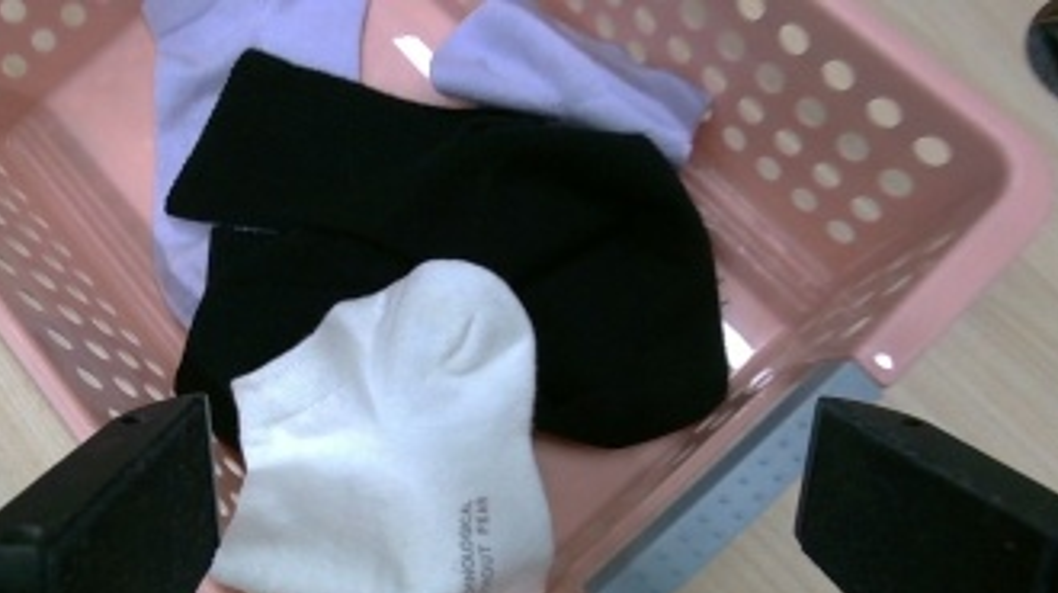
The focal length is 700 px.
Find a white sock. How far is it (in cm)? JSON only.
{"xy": [402, 447], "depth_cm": 19.0}
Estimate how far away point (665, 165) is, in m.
0.221
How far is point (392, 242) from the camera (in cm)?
22.3
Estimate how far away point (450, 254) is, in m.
0.225
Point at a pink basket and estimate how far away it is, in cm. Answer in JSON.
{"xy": [876, 206], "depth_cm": 19.8}
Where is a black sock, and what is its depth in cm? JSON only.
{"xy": [508, 242], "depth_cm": 22.7}
